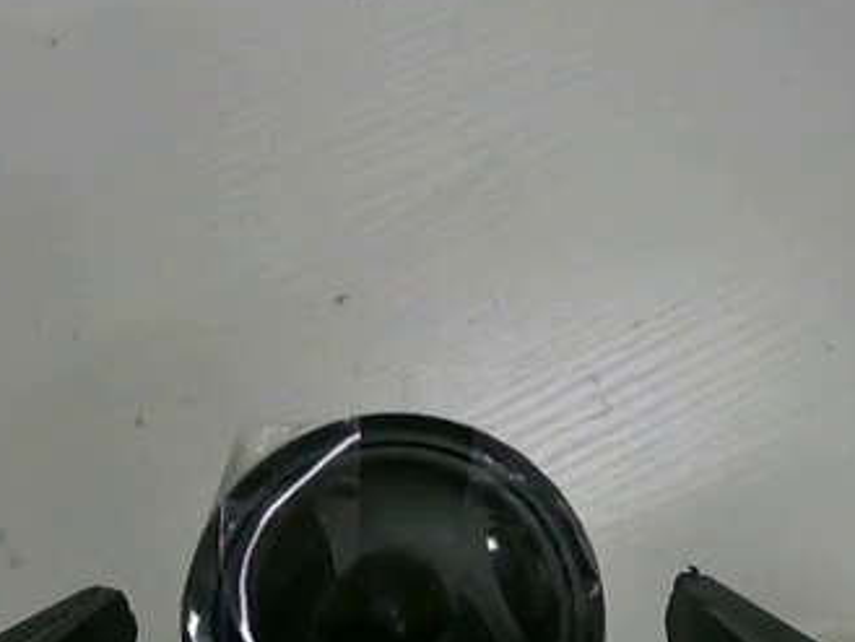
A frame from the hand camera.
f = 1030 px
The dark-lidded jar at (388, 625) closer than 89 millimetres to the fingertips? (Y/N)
Y.
